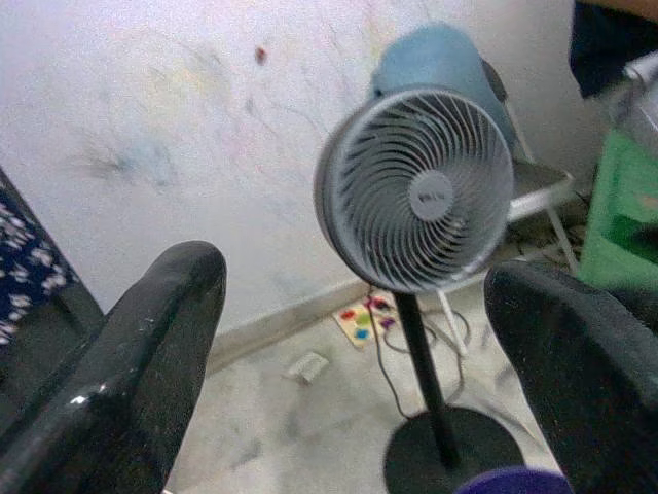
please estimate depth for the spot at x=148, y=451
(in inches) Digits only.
2.5

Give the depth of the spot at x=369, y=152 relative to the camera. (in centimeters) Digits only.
48.1

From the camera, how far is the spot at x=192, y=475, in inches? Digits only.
39.8

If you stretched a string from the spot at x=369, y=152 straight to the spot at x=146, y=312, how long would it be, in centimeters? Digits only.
43.9

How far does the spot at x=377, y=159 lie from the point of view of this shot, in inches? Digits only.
19.2

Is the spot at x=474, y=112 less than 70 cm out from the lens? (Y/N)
Y

